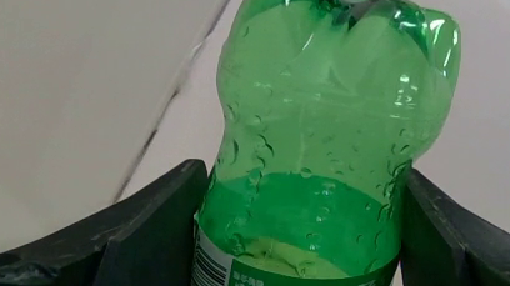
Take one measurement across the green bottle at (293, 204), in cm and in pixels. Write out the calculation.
Physical span ~ 4.8 cm
Endpoints: (210, 185), (400, 229)
Span in the image = sqrt((400 - 210)**2 + (229 - 185)**2) = 195 px
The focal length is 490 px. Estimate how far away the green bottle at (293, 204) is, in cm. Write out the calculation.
Depth = focal length * physical span / span in the image = 490 * 4.8 / 195 = 12.1 cm
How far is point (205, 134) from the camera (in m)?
0.612
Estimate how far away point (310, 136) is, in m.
0.112
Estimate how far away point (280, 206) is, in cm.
11.1
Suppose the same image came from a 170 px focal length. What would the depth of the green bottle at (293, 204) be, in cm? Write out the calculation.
Depth = focal length * physical span / span in the image = 170 * 4.8 / 195 = 4.2 cm
